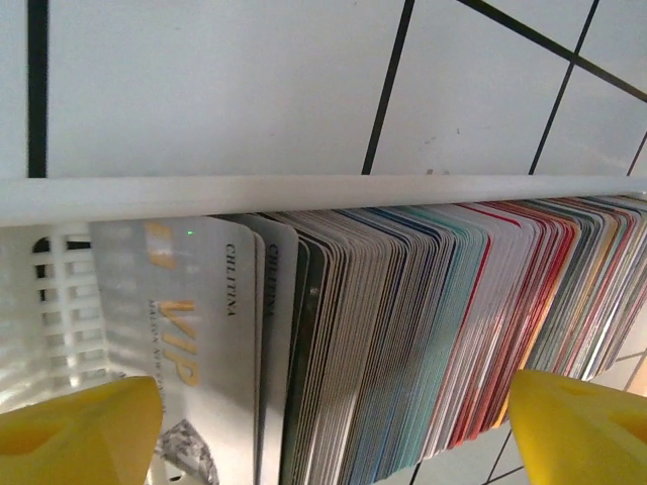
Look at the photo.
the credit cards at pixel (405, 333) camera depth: 4.0 inches
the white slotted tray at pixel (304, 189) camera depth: 3.5 inches
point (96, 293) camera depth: 4.6 inches
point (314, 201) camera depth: 3.6 inches
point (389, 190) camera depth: 4.0 inches
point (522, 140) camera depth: 7.3 inches
